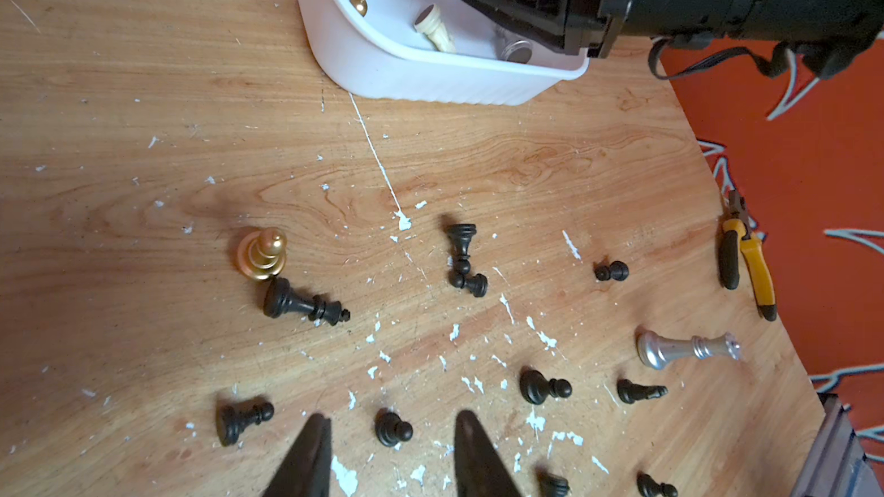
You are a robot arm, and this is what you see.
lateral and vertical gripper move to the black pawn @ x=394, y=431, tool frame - Right: 0.2 cm, then down: 9.6 cm.
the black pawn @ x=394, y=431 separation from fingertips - 11.7 cm.
